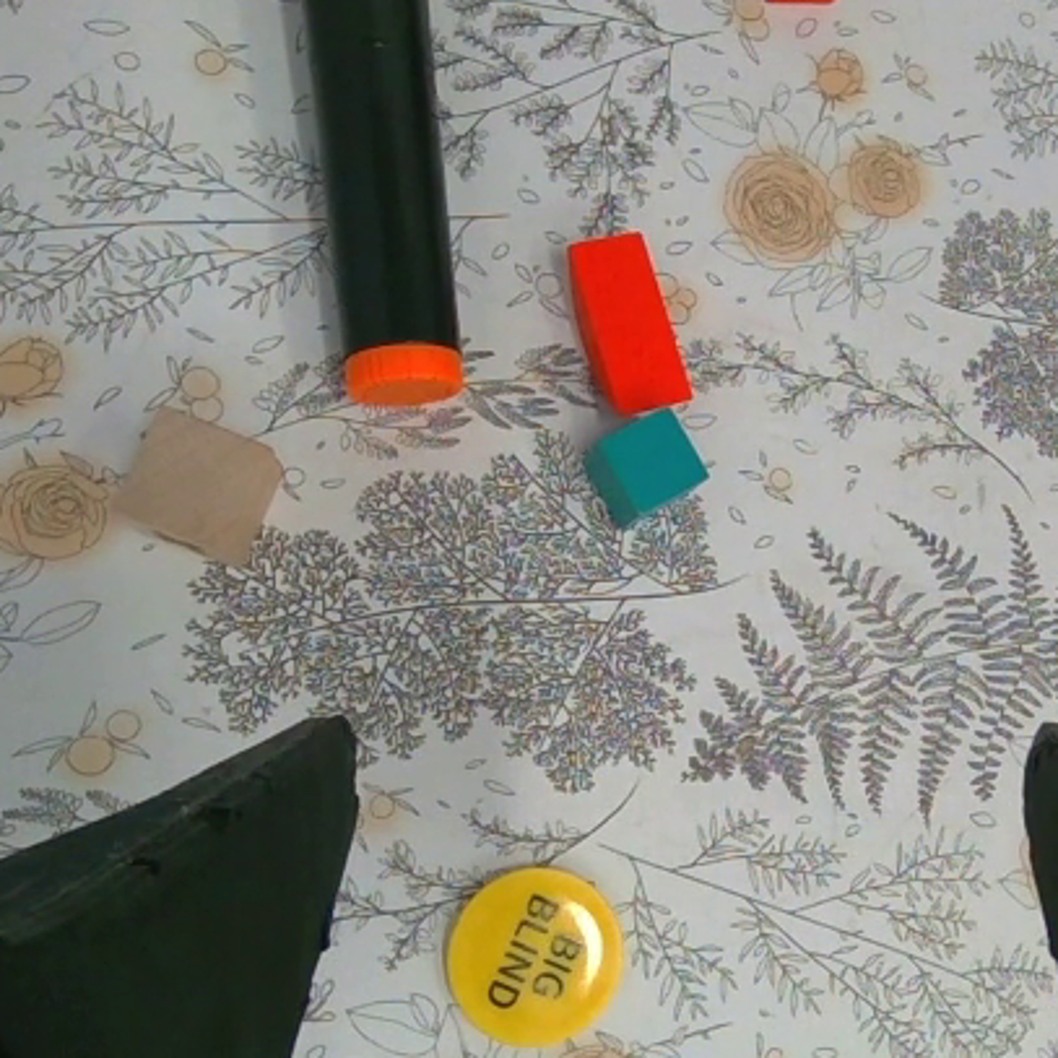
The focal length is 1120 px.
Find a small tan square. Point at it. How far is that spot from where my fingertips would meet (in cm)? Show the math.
Where the fingertips would meet: pixel (680, 743), depth ≈ 14.9 cm
Small tan square: pixel (206, 474), depth ≈ 28.5 cm
Ahead = object depth - fingertip depth = 28.5 - 14.9 = 13.6 cm
Right of the fingertips ≈ -12.3 cm
Down from the fingertips ≈ -5.1 cm
Straight-line distance = sqrt(ahead^2 + right^2 + down^2) = sqrt(13.6^2 + (-12.3)^2 + (-5.1)^2) = 19.0 cm
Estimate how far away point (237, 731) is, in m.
0.308
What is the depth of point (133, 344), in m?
0.312
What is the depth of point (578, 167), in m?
0.355
